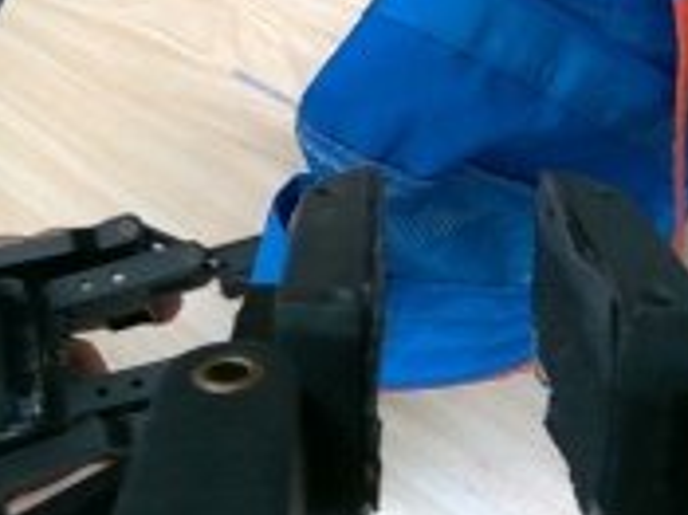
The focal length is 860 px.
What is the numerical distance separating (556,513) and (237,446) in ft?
0.974

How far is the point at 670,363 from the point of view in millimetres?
74

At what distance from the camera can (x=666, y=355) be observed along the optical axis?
0.243 ft

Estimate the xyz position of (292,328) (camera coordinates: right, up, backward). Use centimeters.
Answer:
(-0.4, -0.6, -7.5)

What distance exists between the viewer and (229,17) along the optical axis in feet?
1.459

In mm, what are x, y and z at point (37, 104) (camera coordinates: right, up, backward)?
(-179, 91, -503)

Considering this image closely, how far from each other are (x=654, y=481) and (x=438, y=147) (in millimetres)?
113

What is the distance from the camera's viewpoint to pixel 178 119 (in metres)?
0.452

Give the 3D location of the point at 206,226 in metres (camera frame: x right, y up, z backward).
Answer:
(-0.068, 0.017, -0.433)

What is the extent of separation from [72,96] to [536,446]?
1.059ft

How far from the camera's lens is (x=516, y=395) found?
347mm

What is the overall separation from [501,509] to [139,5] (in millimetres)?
327

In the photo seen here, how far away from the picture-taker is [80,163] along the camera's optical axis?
1.576 feet

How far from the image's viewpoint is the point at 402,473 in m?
0.367

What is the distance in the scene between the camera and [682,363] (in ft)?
0.243

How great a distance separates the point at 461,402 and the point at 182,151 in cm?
19.8

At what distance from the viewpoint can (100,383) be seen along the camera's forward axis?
258mm
